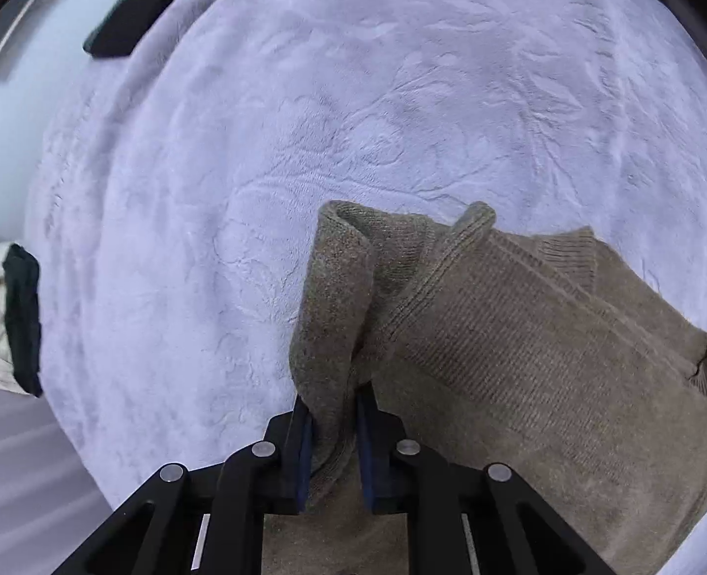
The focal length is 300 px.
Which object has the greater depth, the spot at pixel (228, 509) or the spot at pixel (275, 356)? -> spot at pixel (275, 356)
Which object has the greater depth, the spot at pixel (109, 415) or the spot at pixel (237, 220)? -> spot at pixel (109, 415)
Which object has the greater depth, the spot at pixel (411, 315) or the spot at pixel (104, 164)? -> spot at pixel (104, 164)
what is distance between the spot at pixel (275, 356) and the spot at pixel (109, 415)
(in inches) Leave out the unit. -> 9
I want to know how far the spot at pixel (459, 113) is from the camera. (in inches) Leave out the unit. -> 5
